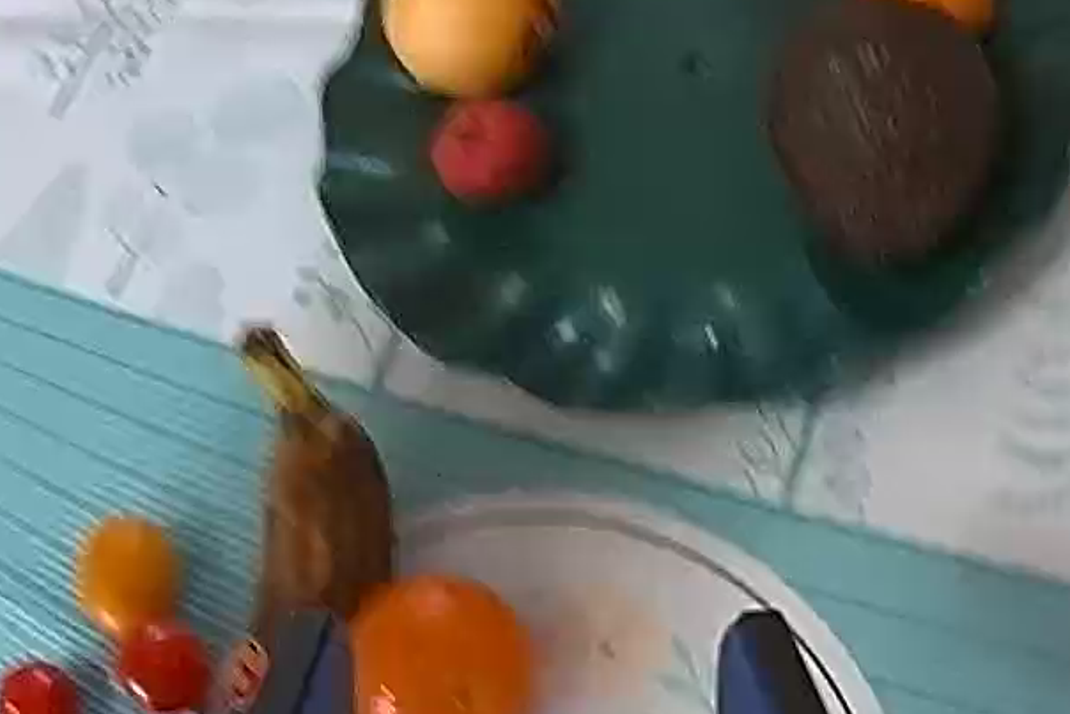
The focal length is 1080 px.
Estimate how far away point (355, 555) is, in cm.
26.9
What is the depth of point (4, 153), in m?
0.46
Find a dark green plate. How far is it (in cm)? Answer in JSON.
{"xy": [663, 277], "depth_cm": 30.3}
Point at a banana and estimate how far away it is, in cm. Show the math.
Location: (328, 493)
Endpoints: (266, 481), (384, 475)
Apparent span = sqrt((384 - 266)^2 + (481 - 475)^2) = 118 px
Physical span ≈ 3.1 cm
Depth = focal length * physical span / apparent span = 1080 * 3.1 / 118 = 28.4 cm
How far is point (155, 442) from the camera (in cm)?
34.7
